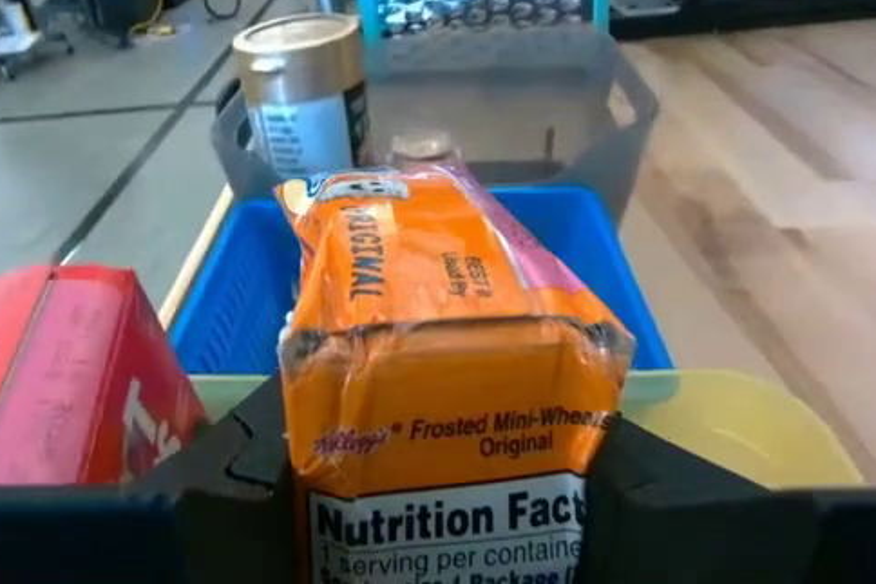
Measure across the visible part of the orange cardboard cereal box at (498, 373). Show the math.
Real size ≈ 3.9 cm
Opposite edges: (283, 376), (623, 372)
Apparent size = sqrt((623 - 283)^2 + (376 - 372)^2) = 340 px
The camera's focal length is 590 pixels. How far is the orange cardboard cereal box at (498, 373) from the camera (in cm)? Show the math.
Depth = focal length * real size / apparent size = 590 * 3.9 / 340 = 6.8 cm
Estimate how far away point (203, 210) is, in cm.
206.1
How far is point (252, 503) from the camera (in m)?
0.052
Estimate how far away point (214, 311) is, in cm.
21.8
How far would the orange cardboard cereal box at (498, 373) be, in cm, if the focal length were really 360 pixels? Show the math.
Depth = focal length * real size / apparent size = 360 * 3.9 / 340 = 4.1 cm
